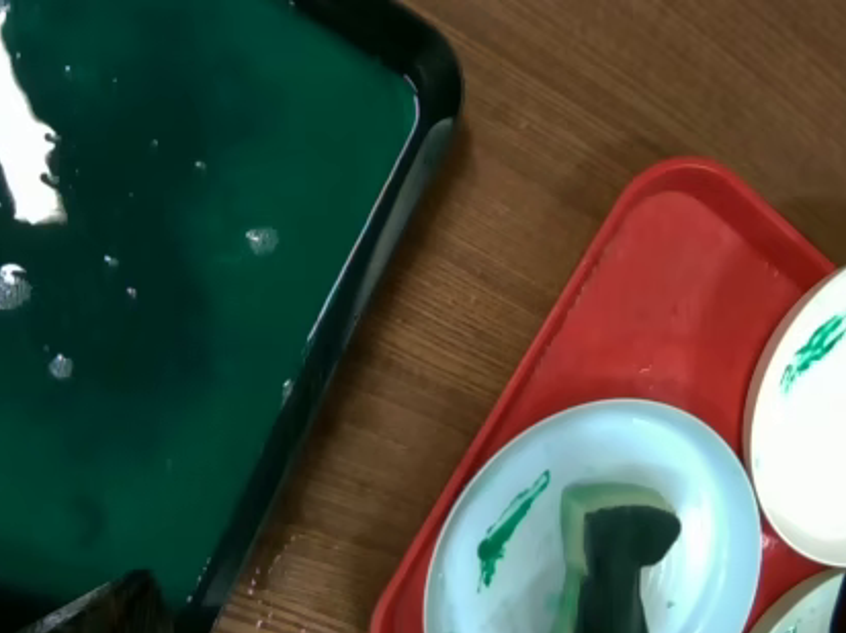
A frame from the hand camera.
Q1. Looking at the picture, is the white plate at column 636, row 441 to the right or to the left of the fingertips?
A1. right

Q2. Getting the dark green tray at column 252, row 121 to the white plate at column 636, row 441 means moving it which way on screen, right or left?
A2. right

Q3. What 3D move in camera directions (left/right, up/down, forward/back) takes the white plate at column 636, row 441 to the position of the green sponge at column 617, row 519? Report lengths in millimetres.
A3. left 15 millimeters, then down 32 millimeters, then back 32 millimeters

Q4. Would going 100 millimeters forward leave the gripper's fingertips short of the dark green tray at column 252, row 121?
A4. yes

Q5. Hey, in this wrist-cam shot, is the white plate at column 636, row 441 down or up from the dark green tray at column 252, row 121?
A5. down

